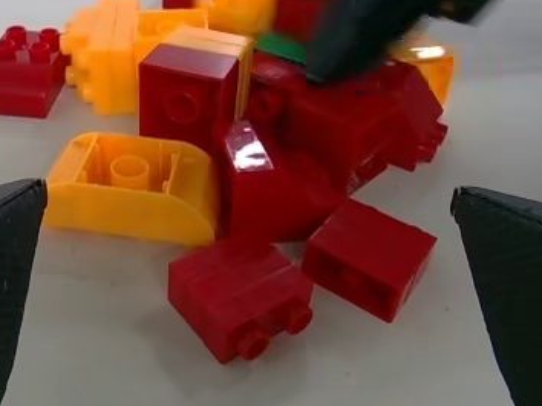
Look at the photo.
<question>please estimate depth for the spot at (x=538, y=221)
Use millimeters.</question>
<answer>Close to 82 mm.</answer>
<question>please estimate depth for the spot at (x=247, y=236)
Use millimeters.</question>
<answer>Close to 201 mm.</answer>
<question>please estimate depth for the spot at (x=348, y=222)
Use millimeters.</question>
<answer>Close to 196 mm.</answer>
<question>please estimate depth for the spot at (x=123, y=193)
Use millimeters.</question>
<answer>Close to 189 mm.</answer>
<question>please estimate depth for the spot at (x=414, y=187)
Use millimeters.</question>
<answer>Close to 239 mm.</answer>
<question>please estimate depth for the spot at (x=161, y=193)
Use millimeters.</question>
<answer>Close to 189 mm.</answer>
